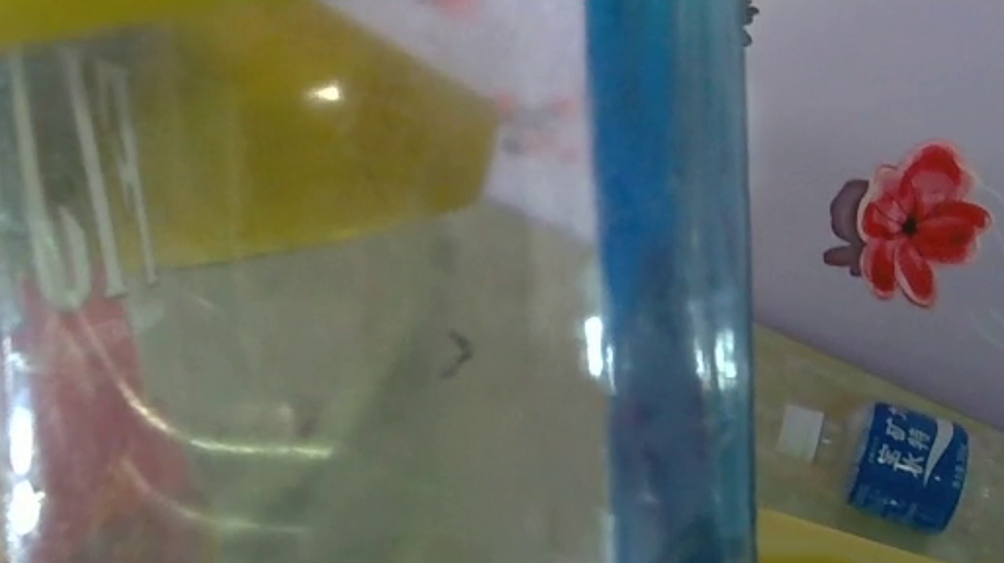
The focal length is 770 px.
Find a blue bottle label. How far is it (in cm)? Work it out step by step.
Position in the image: (909, 476)
Edge pixels: (895, 520), (927, 415)
Span in pixels = √((927 - 895)² + (520 - 415)²) = 110 px
True span ≈ 6.1 cm
Distance = focal length × true span / span in pixels = 770 × 6.1 / 110 = 42.7 cm
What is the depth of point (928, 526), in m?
0.414
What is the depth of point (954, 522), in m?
0.437
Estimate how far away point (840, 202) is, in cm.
52.3
